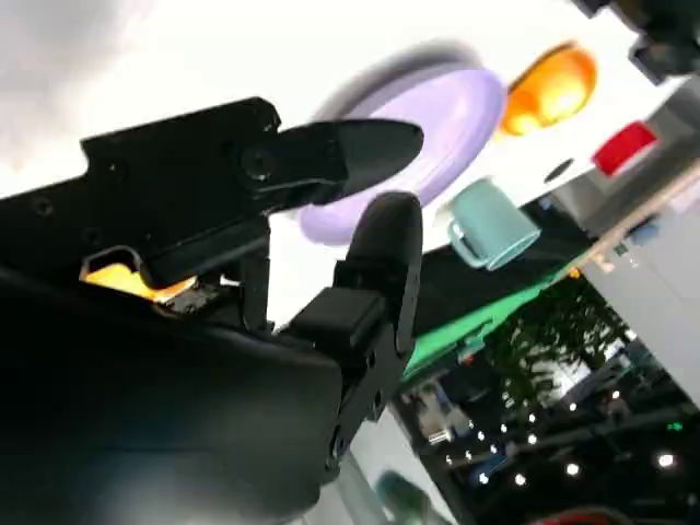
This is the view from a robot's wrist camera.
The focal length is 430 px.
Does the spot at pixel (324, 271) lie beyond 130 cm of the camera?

no

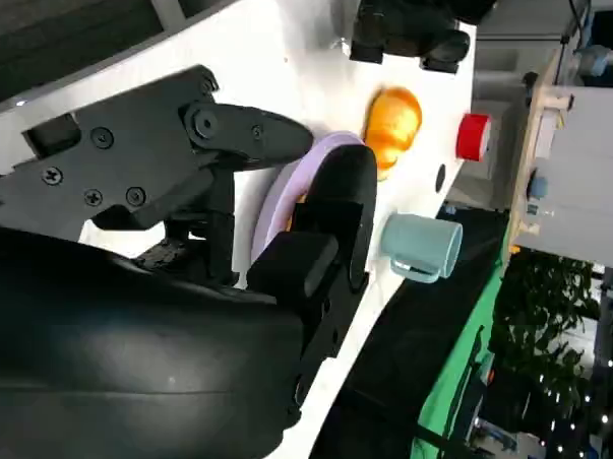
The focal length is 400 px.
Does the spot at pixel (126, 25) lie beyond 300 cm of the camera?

no

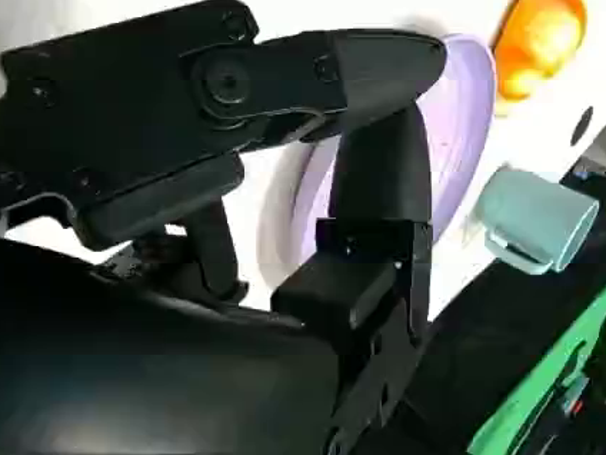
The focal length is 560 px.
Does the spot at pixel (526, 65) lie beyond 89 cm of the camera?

no

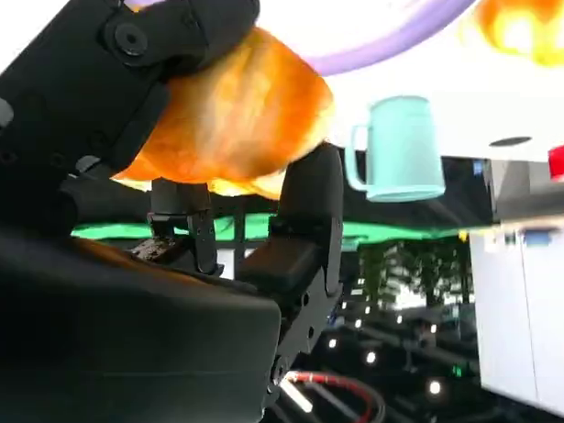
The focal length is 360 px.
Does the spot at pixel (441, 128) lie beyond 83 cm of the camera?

no

